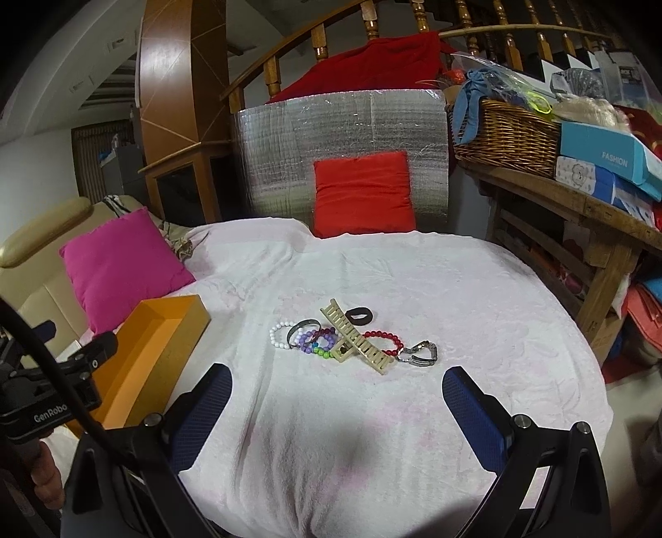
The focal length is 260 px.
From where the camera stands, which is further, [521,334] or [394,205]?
[394,205]

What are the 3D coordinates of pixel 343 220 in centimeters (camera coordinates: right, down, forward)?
(2.9, -27.1, 94.5)

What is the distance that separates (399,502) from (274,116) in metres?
1.308

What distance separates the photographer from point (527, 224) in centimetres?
76.0

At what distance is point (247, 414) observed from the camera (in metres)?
0.303

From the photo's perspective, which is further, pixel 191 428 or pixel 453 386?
pixel 453 386

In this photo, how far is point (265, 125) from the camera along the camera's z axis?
3.163 ft

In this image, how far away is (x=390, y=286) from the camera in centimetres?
53.0

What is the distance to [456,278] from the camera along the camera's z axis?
1.747 ft

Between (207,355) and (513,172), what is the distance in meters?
0.863

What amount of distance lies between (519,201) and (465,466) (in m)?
1.094

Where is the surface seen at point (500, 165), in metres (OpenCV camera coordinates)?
(0.501, -0.382, 0.584)

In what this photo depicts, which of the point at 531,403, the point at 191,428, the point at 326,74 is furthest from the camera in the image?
the point at 326,74

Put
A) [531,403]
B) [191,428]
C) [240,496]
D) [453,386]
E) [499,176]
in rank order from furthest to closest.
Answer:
[499,176]
[531,403]
[240,496]
[453,386]
[191,428]

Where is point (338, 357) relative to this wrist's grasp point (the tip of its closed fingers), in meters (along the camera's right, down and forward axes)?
(0.004, 0.062, 0.242)

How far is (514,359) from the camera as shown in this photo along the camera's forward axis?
319mm

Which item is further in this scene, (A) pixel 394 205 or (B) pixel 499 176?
(A) pixel 394 205

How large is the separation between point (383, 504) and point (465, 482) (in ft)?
0.306

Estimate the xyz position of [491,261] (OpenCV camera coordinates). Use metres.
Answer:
(0.422, -0.082, 0.594)

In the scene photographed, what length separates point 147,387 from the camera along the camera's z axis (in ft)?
0.938

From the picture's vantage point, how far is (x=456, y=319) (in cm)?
42.1

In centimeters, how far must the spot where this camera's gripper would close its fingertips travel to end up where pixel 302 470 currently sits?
20.3

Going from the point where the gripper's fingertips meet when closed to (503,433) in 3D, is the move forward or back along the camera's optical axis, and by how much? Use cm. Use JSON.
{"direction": "back", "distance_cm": 7.3}

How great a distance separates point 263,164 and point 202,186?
1.029ft

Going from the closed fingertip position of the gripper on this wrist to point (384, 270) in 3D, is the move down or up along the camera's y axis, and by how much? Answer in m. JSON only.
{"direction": "up", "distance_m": 0.088}

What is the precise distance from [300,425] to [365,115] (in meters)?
1.127

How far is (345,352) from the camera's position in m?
0.379
